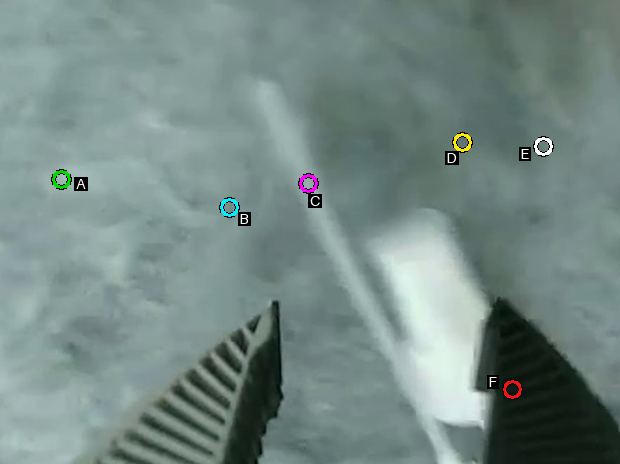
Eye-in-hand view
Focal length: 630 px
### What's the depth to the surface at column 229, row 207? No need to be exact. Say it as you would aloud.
fourteen centimetres

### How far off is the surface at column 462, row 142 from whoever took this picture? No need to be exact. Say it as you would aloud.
fourteen centimetres

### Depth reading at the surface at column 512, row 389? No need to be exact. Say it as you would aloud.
ten centimetres

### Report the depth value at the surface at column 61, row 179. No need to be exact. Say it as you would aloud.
fourteen centimetres

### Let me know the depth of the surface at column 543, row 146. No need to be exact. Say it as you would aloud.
fourteen centimetres

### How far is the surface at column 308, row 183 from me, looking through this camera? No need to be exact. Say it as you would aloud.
fourteen centimetres

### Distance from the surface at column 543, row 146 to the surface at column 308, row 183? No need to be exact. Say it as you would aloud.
five centimetres

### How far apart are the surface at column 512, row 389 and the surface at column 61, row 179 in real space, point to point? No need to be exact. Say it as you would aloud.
ten centimetres

